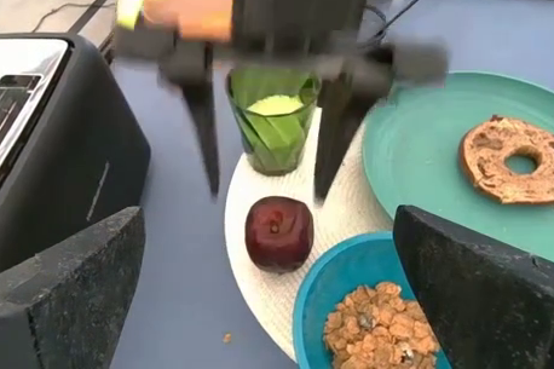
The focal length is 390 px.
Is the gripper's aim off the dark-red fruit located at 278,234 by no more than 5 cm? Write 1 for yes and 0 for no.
0
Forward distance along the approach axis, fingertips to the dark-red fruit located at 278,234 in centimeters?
I'd say 18.4 cm.
